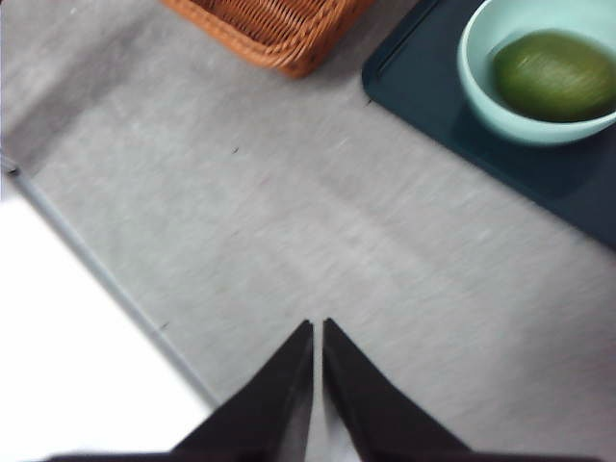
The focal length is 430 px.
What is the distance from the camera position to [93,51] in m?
0.468

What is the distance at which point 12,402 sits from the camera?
13.99 inches

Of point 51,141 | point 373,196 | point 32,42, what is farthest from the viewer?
point 32,42

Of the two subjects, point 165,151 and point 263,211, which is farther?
point 165,151

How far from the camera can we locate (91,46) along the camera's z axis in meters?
0.471

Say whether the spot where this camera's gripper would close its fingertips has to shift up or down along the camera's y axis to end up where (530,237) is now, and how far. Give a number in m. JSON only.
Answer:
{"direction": "up", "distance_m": 0.024}

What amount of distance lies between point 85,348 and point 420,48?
37.2 cm

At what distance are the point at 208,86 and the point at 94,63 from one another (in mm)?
146

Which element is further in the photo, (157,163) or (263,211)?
(157,163)

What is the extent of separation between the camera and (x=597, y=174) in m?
0.300

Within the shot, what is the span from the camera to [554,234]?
11.68 inches

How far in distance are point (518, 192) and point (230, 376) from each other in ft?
0.811

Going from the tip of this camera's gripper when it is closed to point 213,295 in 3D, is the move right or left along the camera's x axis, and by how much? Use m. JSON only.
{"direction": "left", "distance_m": 0.082}

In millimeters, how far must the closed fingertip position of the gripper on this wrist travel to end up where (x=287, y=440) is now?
45

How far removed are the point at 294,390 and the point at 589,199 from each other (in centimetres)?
28.9

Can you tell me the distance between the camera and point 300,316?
1.052 ft

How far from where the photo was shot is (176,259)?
14.26 inches

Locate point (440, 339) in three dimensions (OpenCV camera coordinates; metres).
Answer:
(0.084, 0.074, 0.293)

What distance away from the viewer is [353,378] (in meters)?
0.087

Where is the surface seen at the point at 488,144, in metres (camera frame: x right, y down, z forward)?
(0.129, -0.064, 0.326)

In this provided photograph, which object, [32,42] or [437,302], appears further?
[32,42]

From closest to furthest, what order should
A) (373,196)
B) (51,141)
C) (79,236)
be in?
1. (373,196)
2. (79,236)
3. (51,141)

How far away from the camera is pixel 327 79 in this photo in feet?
1.254

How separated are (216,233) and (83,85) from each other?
0.792ft

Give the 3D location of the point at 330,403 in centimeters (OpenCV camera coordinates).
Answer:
(0.4, 4.2, 10.5)

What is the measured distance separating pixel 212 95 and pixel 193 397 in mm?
264

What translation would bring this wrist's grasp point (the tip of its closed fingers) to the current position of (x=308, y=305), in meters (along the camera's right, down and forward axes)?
(-0.006, 0.027, 0.199)
